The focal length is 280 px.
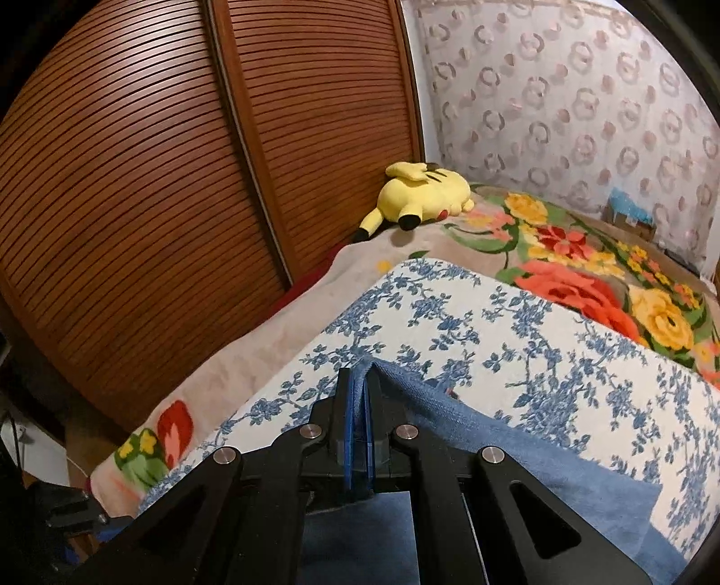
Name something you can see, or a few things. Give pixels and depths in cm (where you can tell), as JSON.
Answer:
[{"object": "denim", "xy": [517, 448]}, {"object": "slatted wooden wardrobe doors", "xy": [180, 180], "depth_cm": 48.1}, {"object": "flowered blanket", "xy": [585, 270], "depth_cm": 67.2}]

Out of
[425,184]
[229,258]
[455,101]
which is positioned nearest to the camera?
[229,258]

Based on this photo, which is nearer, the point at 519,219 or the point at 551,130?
the point at 519,219

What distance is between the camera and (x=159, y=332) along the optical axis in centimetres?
56.2

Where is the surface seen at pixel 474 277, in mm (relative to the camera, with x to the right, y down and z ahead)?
(141, -37, 320)

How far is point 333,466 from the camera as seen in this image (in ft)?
0.23

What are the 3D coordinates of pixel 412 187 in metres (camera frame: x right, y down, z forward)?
(0.177, -0.380, 0.833)

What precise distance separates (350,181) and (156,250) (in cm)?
58.9

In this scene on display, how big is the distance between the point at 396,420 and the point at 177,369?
0.73 m

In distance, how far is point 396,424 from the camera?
89 millimetres

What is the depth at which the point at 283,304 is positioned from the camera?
78.2 centimetres

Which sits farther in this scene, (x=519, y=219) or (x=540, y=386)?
(x=519, y=219)

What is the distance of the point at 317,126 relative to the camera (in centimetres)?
65.5

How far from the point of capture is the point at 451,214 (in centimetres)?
89.6

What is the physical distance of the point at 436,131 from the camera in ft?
5.68

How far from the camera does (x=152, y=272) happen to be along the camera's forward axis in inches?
20.00

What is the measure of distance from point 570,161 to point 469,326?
5.751 feet

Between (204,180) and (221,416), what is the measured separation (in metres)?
0.50
